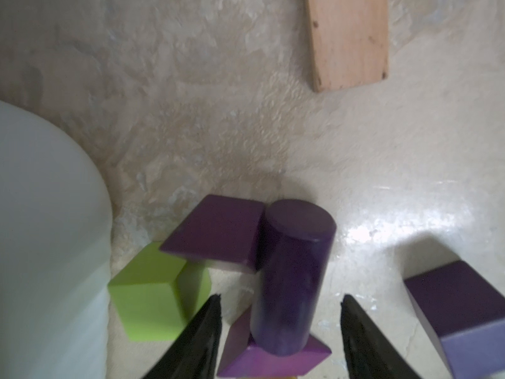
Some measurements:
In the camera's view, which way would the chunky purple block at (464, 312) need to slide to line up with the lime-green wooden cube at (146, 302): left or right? Left.
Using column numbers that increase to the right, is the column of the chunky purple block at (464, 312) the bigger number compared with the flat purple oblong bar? Yes.
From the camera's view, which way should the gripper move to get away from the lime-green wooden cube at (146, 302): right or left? Right.
